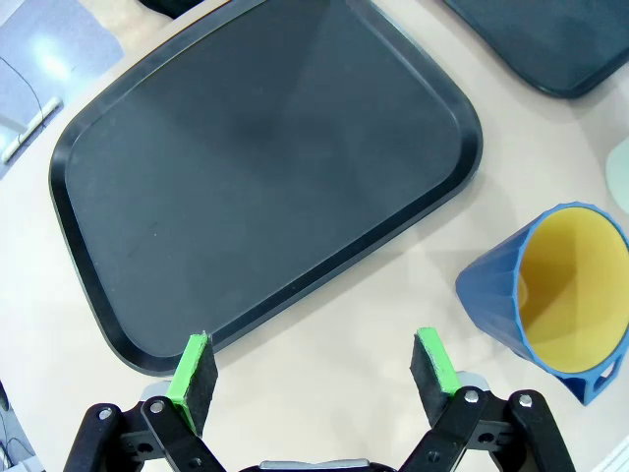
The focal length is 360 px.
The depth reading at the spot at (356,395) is 24 centimetres.
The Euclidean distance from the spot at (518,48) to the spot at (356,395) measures 33 centimetres.
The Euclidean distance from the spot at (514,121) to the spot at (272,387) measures 29 centimetres.
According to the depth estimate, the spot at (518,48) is 26 centimetres from the camera.
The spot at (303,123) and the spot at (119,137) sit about 17 centimetres from each other.
